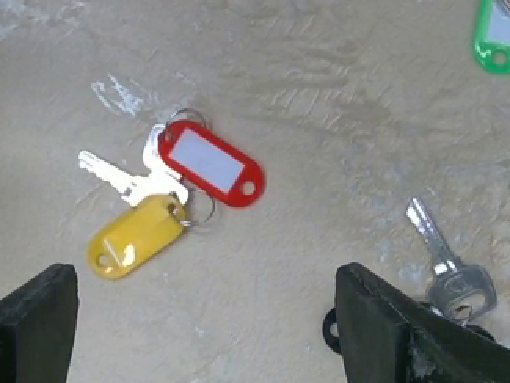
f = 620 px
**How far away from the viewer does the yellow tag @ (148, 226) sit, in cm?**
26.2 centimeters

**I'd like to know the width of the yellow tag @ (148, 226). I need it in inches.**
0.8 inches

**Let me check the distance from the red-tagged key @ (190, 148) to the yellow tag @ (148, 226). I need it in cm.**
3.8 centimeters

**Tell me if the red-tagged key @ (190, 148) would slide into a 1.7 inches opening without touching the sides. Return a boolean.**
true

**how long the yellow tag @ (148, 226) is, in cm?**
4.9 centimeters

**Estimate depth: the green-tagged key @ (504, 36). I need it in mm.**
243 millimeters

